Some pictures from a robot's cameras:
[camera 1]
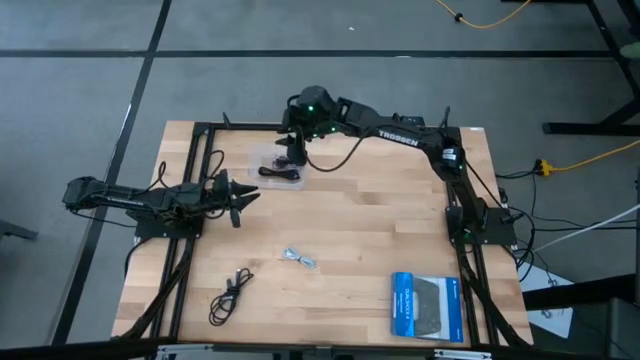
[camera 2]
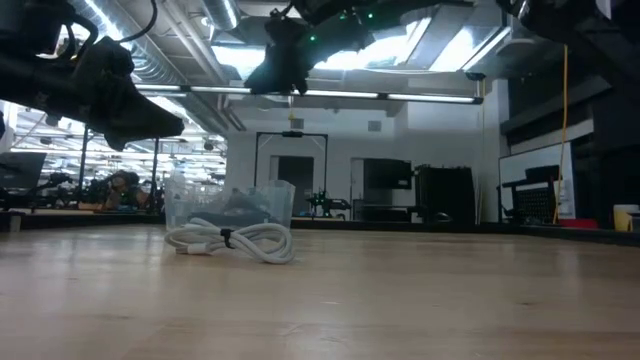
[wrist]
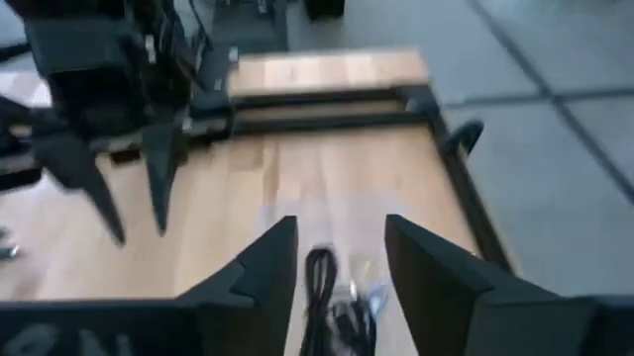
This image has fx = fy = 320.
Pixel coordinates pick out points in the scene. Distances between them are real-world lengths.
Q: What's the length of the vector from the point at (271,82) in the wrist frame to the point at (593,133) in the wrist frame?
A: My estimate is 57.9 inches.
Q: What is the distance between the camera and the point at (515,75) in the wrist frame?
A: It's about 60.7 inches away.
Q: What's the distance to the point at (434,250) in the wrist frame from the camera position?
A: I'd estimate 3.1 inches.
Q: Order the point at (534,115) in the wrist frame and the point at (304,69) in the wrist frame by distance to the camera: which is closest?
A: Going with the point at (304,69) in the wrist frame.
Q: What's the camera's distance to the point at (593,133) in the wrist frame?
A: Around 51.9 inches.
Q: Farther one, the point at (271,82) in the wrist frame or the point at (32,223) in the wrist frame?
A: The point at (271,82) in the wrist frame sits farther back.
